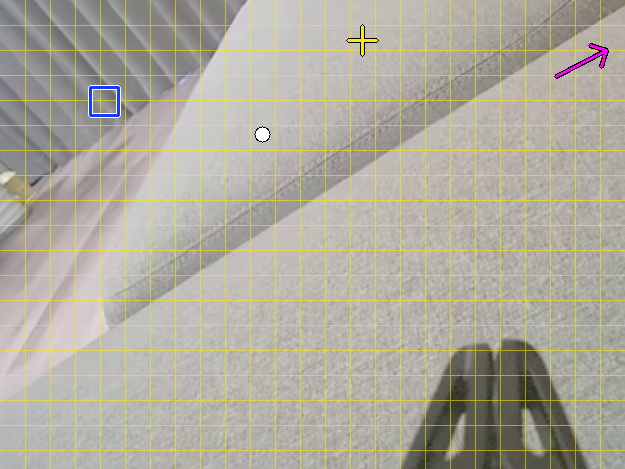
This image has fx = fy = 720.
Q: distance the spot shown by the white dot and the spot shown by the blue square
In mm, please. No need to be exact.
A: Around 3527 millimetres.
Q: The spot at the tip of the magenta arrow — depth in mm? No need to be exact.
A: Around 324 millimetres.
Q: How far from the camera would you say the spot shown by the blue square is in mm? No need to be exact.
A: Around 4022 millimetres.
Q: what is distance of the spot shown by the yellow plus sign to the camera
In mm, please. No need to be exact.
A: Around 670 millimetres.
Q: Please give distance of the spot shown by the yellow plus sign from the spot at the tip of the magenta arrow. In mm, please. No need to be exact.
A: Around 368 millimetres.
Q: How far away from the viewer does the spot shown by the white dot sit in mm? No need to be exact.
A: Around 675 millimetres.
